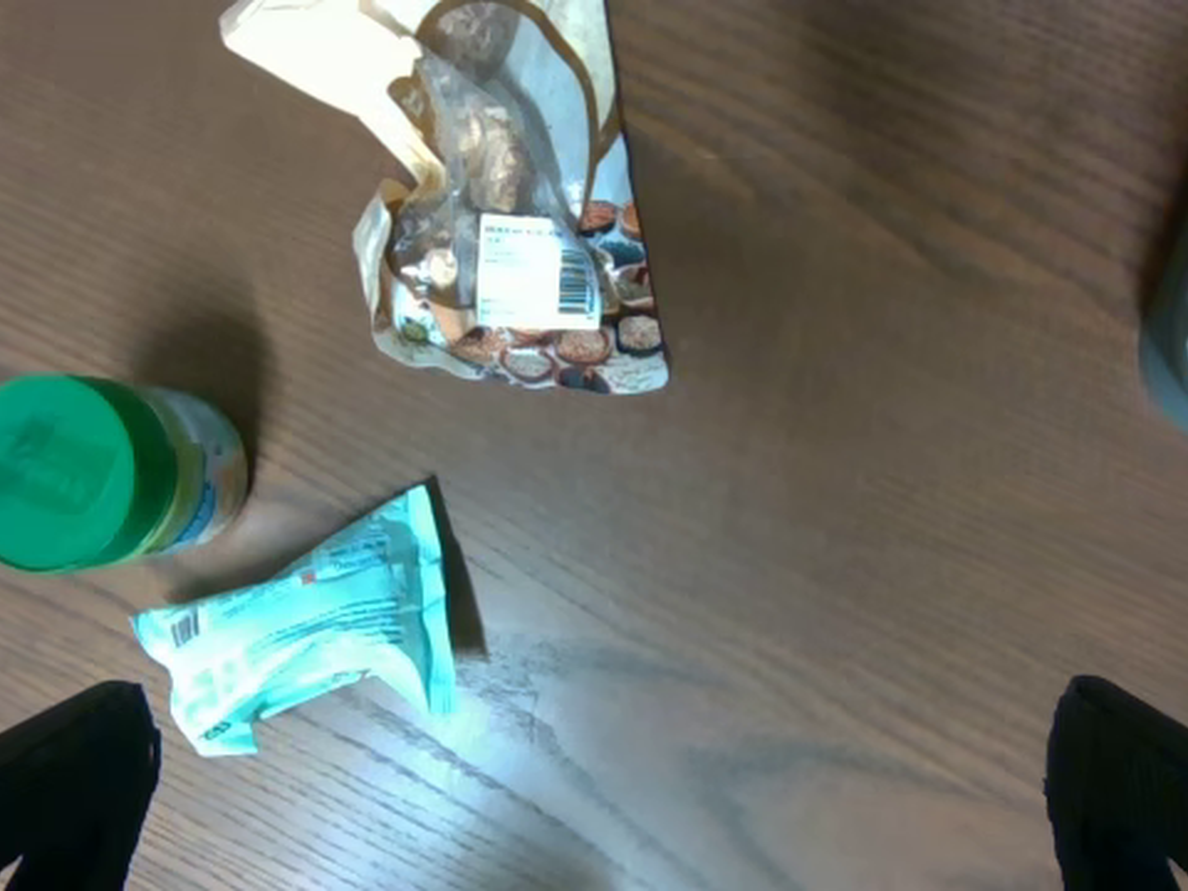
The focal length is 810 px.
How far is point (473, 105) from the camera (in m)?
0.287
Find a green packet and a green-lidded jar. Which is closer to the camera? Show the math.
Green packet: at (285, 639), depth ≈ 28.7 cm
Green-lidded jar: at (97, 461), depth ≈ 25.6 cm
Compare the depths: 25.6 < 28.7
Closer: green-lidded jar
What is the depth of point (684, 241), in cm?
32.3
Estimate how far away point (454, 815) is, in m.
0.326
